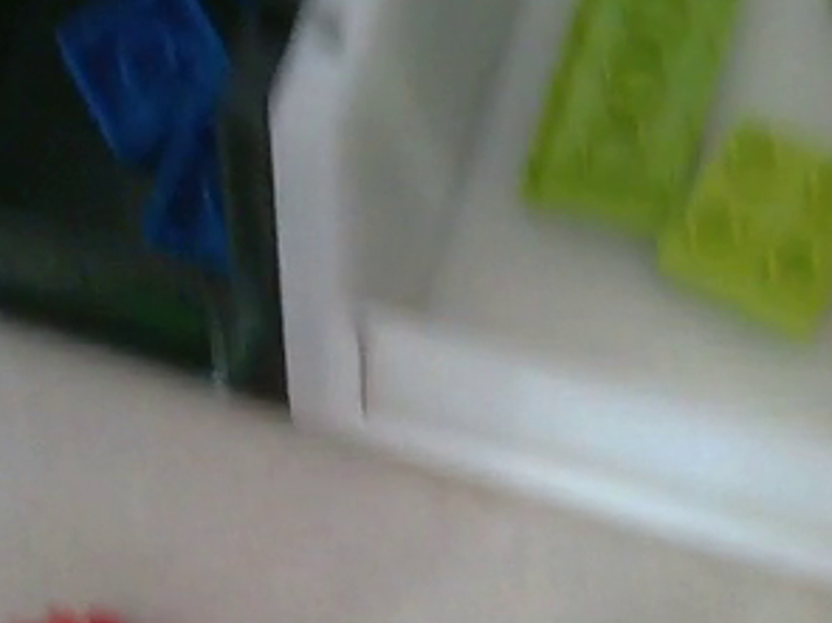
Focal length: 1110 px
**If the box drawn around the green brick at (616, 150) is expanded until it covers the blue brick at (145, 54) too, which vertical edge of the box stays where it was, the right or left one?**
right

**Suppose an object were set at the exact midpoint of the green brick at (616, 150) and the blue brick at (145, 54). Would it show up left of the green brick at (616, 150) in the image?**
yes

